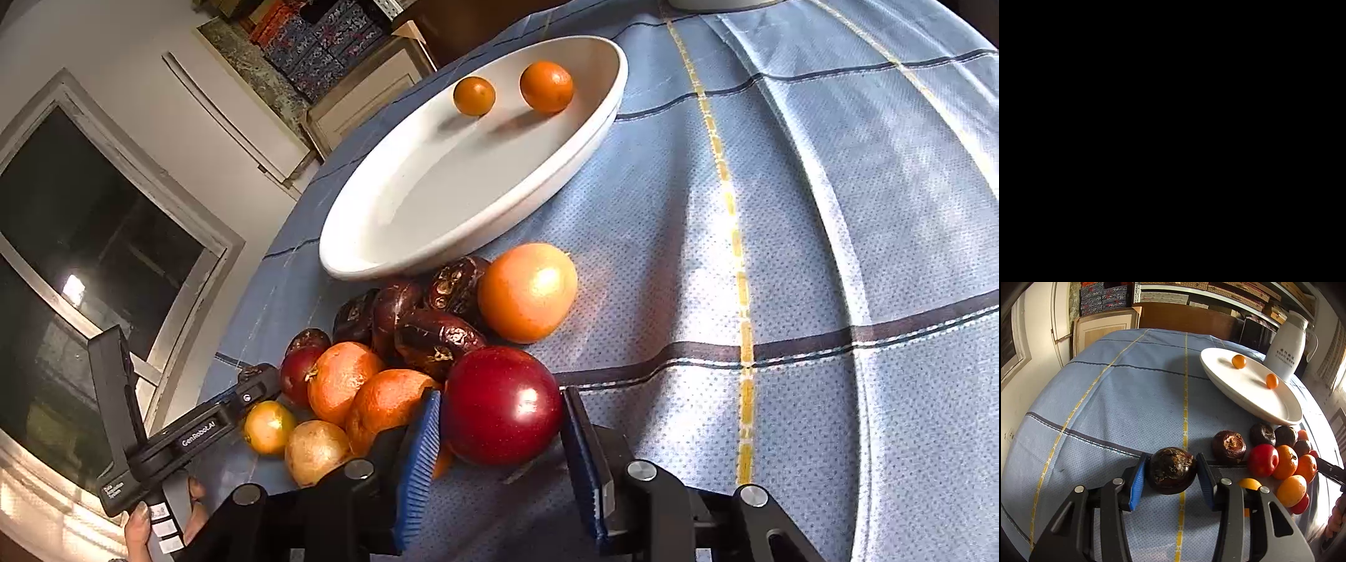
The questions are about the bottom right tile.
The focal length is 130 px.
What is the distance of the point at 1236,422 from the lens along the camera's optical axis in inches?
7.02

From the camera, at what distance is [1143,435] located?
5.78 inches

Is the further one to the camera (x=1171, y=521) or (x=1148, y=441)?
(x=1148, y=441)

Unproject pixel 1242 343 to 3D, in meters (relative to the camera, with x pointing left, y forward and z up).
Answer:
(-0.628, 0.891, 0.709)

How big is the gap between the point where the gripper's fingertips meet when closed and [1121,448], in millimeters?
53

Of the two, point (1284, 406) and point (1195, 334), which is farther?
point (1195, 334)

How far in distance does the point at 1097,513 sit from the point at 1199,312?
127.1 centimetres

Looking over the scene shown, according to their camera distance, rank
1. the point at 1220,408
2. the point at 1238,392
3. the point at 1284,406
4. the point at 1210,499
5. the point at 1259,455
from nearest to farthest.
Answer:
the point at 1210,499 < the point at 1259,455 < the point at 1238,392 < the point at 1220,408 < the point at 1284,406

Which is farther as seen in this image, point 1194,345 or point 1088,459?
point 1194,345

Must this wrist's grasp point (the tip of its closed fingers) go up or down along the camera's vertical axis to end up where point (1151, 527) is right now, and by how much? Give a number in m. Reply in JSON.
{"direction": "down", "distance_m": 0.054}

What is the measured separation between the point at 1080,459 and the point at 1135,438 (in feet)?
0.226

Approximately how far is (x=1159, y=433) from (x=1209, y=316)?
117.8 centimetres

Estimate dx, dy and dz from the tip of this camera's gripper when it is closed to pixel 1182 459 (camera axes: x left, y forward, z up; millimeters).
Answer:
(-9, -29, 7)

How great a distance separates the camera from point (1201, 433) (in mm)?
159

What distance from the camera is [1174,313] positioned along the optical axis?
2.674ft

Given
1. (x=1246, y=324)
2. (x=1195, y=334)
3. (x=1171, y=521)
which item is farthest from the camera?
(x=1246, y=324)

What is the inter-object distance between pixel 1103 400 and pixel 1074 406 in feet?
0.159

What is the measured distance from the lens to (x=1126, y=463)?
12.3 centimetres

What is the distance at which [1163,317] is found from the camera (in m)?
0.837

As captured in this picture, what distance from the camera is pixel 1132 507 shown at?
6.3 cm

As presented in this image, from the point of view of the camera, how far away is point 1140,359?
261 mm

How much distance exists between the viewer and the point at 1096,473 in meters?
0.110

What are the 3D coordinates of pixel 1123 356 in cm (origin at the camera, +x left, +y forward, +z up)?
(11.1, 26.3, 15.4)

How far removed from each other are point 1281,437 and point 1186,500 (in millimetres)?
159

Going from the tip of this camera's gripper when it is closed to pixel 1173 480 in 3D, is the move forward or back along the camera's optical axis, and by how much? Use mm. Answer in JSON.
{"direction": "back", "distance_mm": 38}

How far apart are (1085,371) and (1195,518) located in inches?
11.79

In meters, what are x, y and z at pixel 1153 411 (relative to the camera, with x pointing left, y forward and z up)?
(0.023, 0.171, 0.015)
